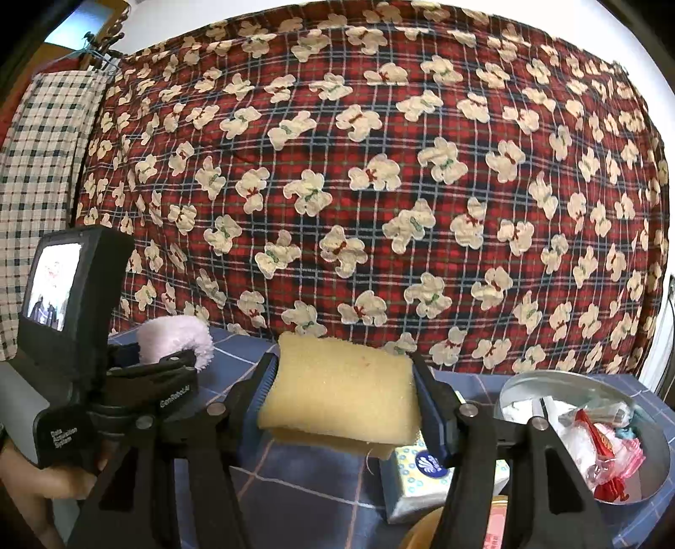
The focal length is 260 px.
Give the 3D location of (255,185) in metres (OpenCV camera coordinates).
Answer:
(-0.137, -0.171, 0.380)

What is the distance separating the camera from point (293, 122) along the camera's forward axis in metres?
0.354

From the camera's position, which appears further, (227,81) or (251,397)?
(227,81)

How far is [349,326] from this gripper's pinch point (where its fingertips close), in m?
0.288

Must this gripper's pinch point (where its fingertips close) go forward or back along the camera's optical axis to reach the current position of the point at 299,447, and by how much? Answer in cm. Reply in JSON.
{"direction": "forward", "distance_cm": 8.6}

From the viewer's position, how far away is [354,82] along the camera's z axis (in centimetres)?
34.3

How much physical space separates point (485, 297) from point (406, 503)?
340 mm

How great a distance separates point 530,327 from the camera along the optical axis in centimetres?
38.1

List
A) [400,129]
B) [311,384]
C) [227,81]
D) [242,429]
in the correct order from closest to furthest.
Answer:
[242,429], [311,384], [400,129], [227,81]

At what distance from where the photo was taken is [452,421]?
69 millimetres

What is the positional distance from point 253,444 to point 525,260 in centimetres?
44.8

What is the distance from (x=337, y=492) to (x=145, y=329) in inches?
8.53

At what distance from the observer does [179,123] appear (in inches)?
14.86

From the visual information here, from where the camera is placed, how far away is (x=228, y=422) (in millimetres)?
68

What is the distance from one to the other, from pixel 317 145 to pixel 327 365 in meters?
0.356

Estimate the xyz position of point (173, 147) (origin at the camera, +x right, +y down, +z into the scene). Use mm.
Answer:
(-345, -296, 391)

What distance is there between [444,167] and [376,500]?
0.415 meters

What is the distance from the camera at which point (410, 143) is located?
0.332 m

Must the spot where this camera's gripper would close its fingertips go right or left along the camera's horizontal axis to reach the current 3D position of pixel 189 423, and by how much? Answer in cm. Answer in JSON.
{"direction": "left", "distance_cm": 4.8}

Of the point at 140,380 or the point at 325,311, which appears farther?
the point at 325,311

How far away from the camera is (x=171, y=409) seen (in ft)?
0.370

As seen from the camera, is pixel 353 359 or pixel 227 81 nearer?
pixel 353 359

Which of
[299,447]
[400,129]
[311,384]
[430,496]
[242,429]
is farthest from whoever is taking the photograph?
[400,129]

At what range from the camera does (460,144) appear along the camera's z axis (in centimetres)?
32.0

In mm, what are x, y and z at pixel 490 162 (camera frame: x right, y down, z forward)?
(233, -199, 317)

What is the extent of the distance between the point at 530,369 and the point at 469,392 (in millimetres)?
189

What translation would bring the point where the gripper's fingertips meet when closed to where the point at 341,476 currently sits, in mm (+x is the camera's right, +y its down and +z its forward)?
(-1, 127, 57)
